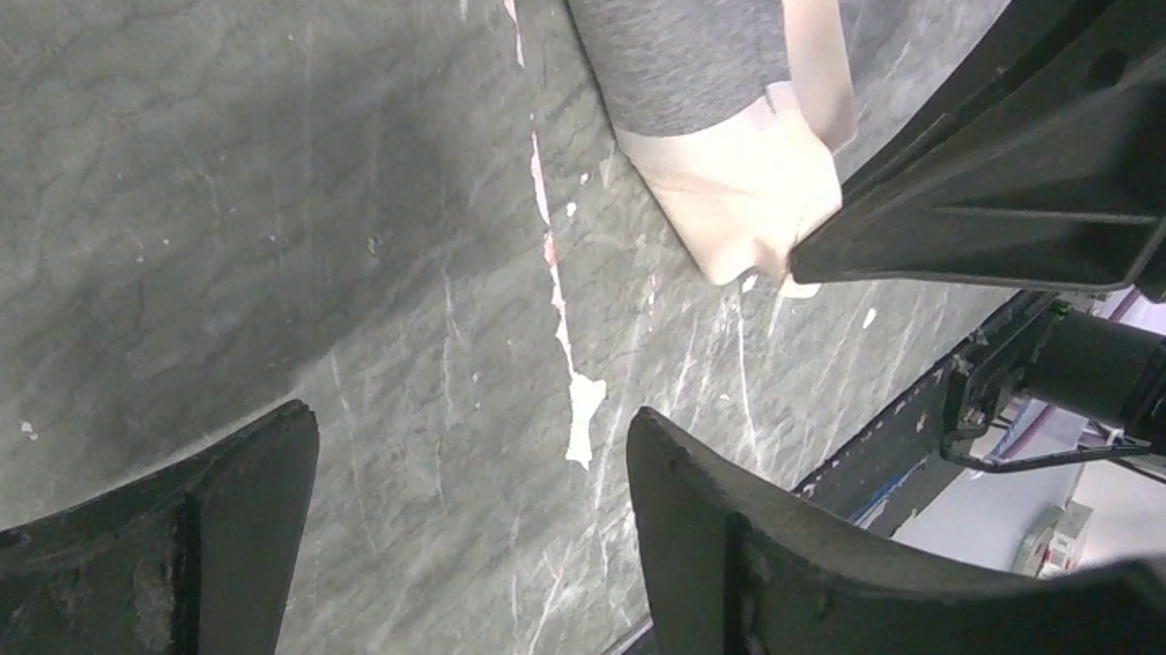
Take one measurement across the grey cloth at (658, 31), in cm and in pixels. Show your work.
True size ~ 4.9 cm
Opposite edges: (582, 40), (781, 17)
Size in pixels = sqrt((781 - 582)**2 + (40 - 17)**2) = 200 px
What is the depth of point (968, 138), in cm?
16.7
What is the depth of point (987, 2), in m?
0.283
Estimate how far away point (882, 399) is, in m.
0.367
